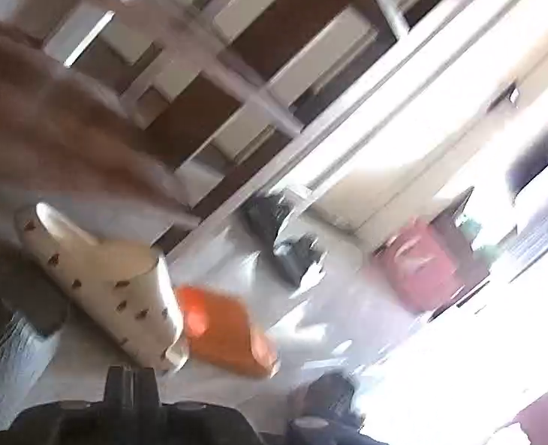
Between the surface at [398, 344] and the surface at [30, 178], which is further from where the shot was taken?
The surface at [398, 344].
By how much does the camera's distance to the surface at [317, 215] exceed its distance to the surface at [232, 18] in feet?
3.8 feet.
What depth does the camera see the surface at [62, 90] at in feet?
2.2 feet.
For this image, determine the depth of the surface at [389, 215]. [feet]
7.9 feet.
